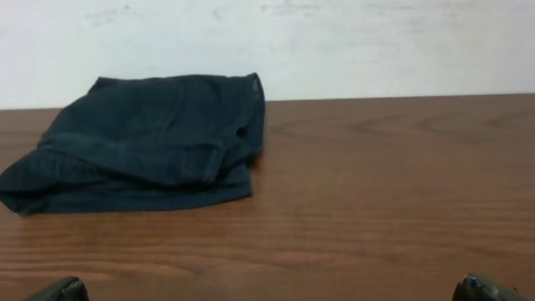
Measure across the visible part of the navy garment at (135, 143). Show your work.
Actual size ≈ 23.4 cm
Endpoints: (37, 147), (261, 140)
Apparent size = √((261 - 37)² + (147 - 140)²) = 224 px
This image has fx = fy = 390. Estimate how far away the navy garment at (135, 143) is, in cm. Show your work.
Depth = focal length × actual size / apparent size = 390 × 23.4 / 224 = 40.7 cm
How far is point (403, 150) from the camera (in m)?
0.485
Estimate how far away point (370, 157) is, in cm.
47.0
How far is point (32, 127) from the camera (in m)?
0.531
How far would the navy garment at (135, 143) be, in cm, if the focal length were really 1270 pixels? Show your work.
Depth = focal length × actual size / apparent size = 1270 × 23.4 / 224 = 132.7 cm
